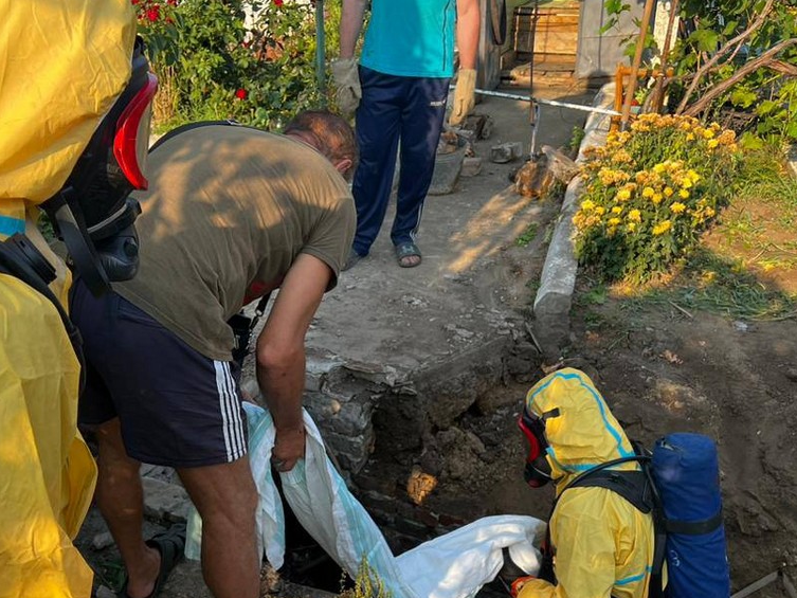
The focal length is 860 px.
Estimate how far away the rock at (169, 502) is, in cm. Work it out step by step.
Endpoints: (144, 505), (191, 505)
True span ~ 18.5 cm
Span in the image = 191 - 144 = 47 px
Distance from the camera = focal length * true span / span in the image = 860 * 18.5 / 47 = 338.5 cm
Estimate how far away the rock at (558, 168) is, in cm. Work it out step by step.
Endpoints: (541, 146), (577, 174)
True span ~ 33.9 cm
Span in the image = sqrt((577 - 541)**2 + (174 - 146)**2) = 46 px
Distance from the camera = focal length * true span / span in the image = 860 * 33.9 / 46 = 633.8 cm
